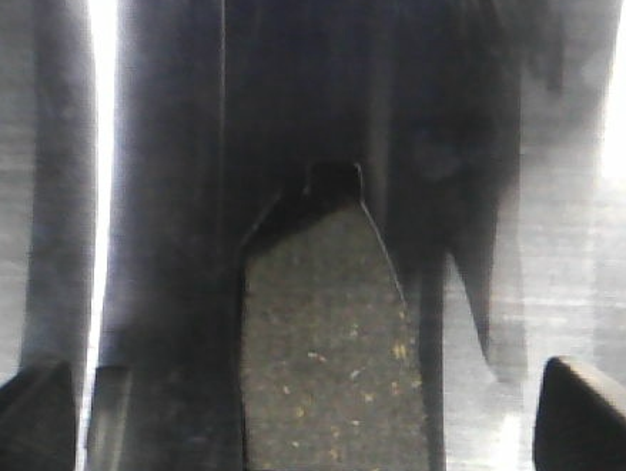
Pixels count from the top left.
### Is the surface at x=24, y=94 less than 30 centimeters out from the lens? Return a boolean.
True

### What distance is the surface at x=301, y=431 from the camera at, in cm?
Depth: 13.1 centimeters.

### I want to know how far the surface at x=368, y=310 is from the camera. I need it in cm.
I'd estimate 13.0 centimeters.

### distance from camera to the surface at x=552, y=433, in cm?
Roughly 11.2 centimeters.

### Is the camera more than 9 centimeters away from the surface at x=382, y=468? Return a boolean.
True

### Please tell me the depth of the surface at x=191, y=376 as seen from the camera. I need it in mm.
It's 143 millimeters away.

